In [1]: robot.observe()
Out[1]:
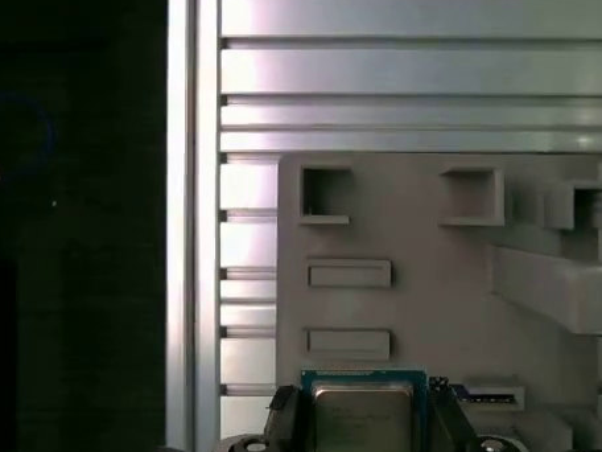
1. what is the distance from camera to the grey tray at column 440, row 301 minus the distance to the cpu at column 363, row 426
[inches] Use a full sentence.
Behind the cpu at column 363, row 426, at a greater camera distance, sits the grey tray at column 440, row 301, by 7.8 inches.
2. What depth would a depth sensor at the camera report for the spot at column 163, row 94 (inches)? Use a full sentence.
The distance from the camera to the spot at column 163, row 94 is 48.0 inches.
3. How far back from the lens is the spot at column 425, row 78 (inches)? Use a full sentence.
The spot at column 425, row 78 is at a depth of 13.9 inches.
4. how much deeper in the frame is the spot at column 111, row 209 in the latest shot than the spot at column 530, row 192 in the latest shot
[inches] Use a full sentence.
From the viewpoint, the spot at column 111, row 209 in the latest shot is farther than the spot at column 530, row 192 in the latest shot by approximately 34.9 inches.
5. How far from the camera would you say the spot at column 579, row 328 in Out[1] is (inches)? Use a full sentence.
The spot at column 579, row 328 in Out[1] has a depth from the camera of 8.3 inches.
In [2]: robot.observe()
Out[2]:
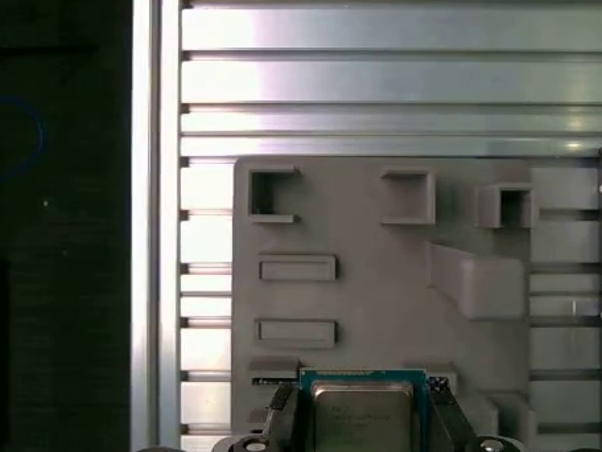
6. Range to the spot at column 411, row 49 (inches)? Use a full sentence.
The spot at column 411, row 49 sits 15.0 inches from the camera.
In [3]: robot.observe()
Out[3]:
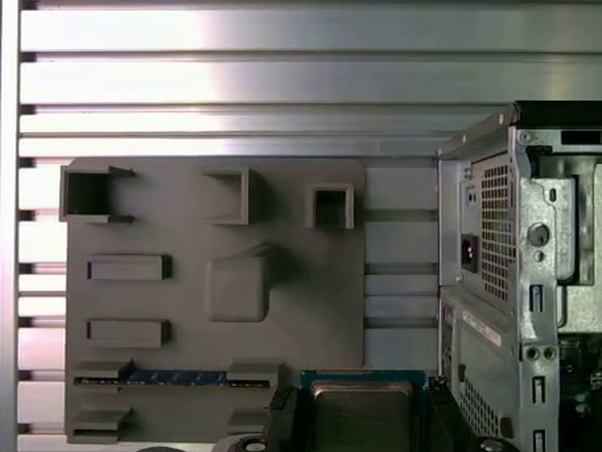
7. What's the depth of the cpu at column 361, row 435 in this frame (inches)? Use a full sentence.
From the viewpoint of this photo, the cpu at column 361, row 435 is 5.9 inches away.
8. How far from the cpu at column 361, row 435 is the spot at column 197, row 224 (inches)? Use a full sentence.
A string stretched from the spot at column 197, row 224 to the cpu at column 361, row 435 would measure 10.4 inches.
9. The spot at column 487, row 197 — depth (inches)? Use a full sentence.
The depth at the spot at column 487, row 197 is 12.0 inches.
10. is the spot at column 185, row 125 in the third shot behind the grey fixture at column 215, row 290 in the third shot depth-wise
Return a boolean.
true
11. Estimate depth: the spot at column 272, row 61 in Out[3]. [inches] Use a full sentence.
In camera coordinates, the spot at column 272, row 61 in Out[3] has a depth of 15.3 inches.
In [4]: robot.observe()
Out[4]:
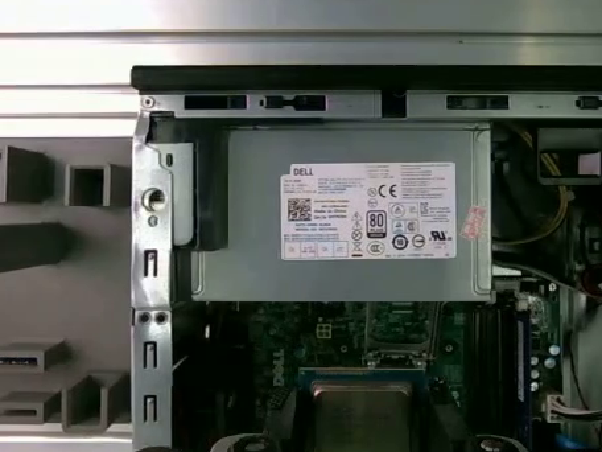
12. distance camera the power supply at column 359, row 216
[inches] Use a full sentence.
The power supply at column 359, row 216 has a depth from the camera of 9.1 inches.
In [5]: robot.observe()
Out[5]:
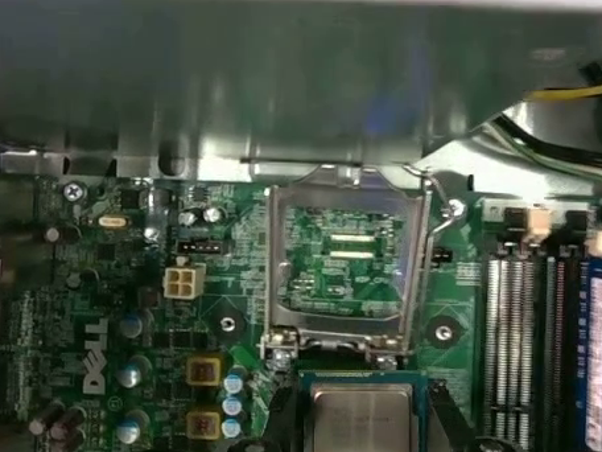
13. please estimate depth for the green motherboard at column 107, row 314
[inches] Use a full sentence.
In this image, the depth of the green motherboard at column 107, row 314 is roughly 7.4 inches.
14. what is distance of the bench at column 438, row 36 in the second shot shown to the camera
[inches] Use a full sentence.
Seen from the camera, the bench at column 438, row 36 in the second shot shown lies at a depth of 15.0 inches.
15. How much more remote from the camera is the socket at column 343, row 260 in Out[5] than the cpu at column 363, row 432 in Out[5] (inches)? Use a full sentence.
The socket at column 343, row 260 in Out[5] sits deeper in the scene than the cpu at column 363, row 432 in Out[5], by 1.3 inches.
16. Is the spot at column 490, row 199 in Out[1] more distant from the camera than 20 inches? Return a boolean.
false
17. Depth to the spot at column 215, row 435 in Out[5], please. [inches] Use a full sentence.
The camera is separated from the spot at column 215, row 435 in Out[5] by 7.1 inches.
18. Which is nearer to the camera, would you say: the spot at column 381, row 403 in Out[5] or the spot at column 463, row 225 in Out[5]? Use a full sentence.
When the spot at column 381, row 403 in Out[5] and the spot at column 463, row 225 in Out[5] are compared by distance to the camera, the closer is the spot at column 381, row 403 in Out[5].
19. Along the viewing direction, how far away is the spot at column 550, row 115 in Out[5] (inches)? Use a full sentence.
Relative to the camera, the spot at column 550, row 115 in Out[5] sits at a depth of 7.3 inches.
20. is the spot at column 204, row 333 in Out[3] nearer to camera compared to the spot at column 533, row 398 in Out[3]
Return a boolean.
false
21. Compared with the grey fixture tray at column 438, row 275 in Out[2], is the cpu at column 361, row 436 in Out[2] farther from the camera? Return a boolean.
false
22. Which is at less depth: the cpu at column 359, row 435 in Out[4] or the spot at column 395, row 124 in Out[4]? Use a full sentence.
Measured from the camera, the closer of the cpu at column 359, row 435 in Out[4] and the spot at column 395, row 124 in Out[4] is the cpu at column 359, row 435 in Out[4].
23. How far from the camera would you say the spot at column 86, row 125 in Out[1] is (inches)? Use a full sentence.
Looking through the camera, the spot at column 86, row 125 in Out[1] is about 48.5 inches away.
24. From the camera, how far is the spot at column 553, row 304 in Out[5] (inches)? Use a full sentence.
The estimated depth of the spot at column 553, row 304 in Out[5] from the camera is 6.8 inches.
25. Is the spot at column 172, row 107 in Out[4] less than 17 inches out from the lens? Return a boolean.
true
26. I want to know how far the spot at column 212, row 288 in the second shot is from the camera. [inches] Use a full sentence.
In camera coordinates, the spot at column 212, row 288 in the second shot has a depth of 15.6 inches.
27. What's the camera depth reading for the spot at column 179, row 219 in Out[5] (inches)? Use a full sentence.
Measured from the camera, the spot at column 179, row 219 in Out[5] is 7.3 inches away.
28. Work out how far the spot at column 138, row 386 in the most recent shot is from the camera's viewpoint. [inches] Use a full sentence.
In camera coordinates, the spot at column 138, row 386 in the most recent shot has a depth of 7.4 inches.
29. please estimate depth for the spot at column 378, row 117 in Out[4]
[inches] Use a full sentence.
Relative to the camera, the spot at column 378, row 117 in Out[4] sits at a depth of 8.6 inches.
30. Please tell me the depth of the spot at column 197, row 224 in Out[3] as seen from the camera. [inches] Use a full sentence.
The z-distance from the camera to the spot at column 197, row 224 in Out[3] is 15.3 inches.
